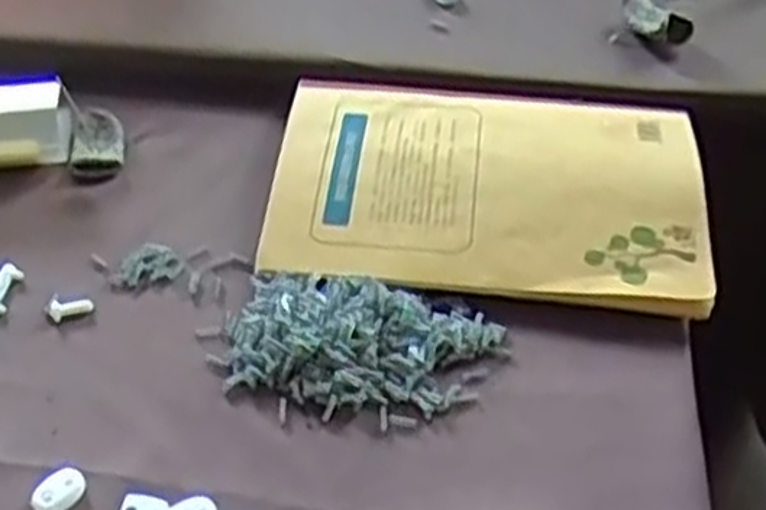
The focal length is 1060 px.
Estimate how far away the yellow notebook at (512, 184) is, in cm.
52.5
